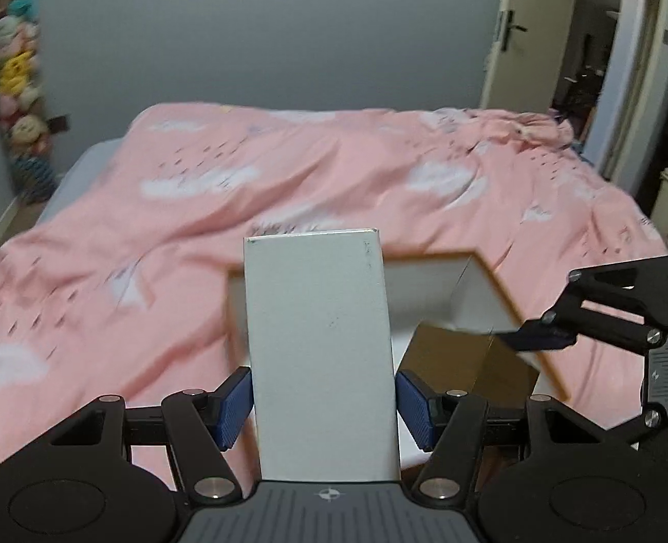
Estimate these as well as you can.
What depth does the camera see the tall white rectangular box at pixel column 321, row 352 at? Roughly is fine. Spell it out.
one hundred thirty millimetres
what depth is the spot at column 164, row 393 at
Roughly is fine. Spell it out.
three hundred nineteen millimetres
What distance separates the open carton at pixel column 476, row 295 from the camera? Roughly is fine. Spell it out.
four hundred sixty-five millimetres
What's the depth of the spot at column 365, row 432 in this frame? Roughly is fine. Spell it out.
one hundred twenty-four millimetres
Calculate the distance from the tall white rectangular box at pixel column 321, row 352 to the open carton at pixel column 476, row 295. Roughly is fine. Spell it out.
three hundred eighty-two millimetres
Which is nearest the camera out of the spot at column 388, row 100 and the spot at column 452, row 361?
the spot at column 452, row 361
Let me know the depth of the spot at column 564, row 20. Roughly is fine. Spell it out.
one thousand eight hundred fifty millimetres
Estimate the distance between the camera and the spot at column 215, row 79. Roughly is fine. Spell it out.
one thousand seven hundred eighteen millimetres
